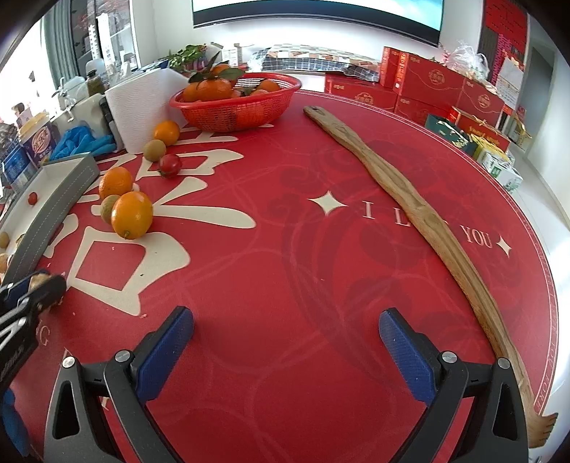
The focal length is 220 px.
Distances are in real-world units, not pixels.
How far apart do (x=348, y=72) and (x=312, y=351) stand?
5.090 ft

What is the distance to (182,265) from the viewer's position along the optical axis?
5.18 inches

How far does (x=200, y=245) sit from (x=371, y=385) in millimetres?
132

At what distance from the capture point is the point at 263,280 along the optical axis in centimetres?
12.6

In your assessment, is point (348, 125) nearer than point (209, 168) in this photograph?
No

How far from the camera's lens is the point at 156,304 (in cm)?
11.3

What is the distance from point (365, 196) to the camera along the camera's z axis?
174mm

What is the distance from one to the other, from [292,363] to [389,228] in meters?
0.12

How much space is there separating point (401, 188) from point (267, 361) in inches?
6.50

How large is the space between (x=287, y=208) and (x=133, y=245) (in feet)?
0.40

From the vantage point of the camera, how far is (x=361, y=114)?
300mm

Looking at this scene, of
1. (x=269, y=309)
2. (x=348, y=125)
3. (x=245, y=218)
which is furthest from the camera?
(x=348, y=125)

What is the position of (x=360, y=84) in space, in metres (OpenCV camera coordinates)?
(0.440, -0.873, 1.055)

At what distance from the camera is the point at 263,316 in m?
0.11

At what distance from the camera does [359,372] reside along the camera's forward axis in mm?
92

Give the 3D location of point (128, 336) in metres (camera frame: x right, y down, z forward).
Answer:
(-0.094, 0.061, 0.098)

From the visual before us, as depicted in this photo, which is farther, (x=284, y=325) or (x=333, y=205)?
(x=333, y=205)

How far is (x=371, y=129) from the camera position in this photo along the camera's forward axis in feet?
0.87

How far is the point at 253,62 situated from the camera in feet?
3.91

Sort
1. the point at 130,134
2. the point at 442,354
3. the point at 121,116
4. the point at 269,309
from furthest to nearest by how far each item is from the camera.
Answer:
the point at 130,134 → the point at 121,116 → the point at 269,309 → the point at 442,354

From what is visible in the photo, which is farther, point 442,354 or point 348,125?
point 348,125

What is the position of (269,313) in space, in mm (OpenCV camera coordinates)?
(-8, 43, 113)

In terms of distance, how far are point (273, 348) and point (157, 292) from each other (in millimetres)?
78
